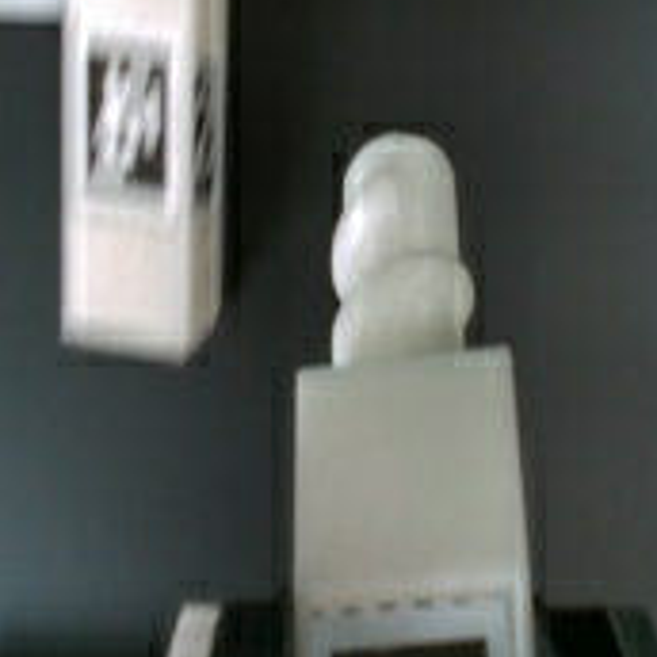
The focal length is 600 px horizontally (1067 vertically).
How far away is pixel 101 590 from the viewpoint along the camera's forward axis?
202mm

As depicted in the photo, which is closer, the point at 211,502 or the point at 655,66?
the point at 655,66

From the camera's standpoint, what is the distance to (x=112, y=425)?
0.20 meters

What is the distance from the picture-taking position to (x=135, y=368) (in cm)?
19.2

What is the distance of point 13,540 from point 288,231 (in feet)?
0.35

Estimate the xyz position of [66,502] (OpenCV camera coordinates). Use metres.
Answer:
(-0.083, 0.031, 0.199)

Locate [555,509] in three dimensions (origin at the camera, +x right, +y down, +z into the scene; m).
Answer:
(0.072, 0.032, 0.186)

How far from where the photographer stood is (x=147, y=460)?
0.642 feet

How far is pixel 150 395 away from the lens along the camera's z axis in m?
0.19

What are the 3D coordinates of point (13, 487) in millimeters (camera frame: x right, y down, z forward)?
(-100, 28, 200)

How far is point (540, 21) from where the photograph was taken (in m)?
0.17

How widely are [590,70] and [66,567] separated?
184mm

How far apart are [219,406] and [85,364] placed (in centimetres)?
4.2

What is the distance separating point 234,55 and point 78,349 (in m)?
0.07

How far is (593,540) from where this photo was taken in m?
0.19

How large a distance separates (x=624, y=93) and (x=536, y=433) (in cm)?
6.2

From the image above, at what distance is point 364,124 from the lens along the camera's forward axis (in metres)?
0.18

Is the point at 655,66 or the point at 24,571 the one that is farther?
the point at 24,571

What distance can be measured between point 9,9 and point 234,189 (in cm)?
7.0

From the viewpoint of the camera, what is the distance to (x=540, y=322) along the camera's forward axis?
18.1cm

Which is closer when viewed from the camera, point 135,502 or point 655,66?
point 655,66
